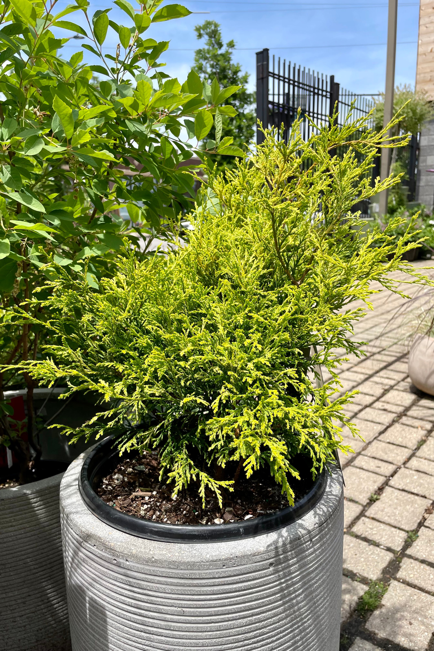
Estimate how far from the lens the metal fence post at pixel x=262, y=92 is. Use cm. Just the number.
476.1

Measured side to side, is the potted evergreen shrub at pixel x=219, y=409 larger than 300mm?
yes

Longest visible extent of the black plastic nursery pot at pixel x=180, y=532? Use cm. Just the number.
30.7

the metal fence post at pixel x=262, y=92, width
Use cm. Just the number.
8.2

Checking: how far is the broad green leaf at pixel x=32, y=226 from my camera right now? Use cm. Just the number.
96.5

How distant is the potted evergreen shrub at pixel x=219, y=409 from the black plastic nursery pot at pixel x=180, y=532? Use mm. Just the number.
194

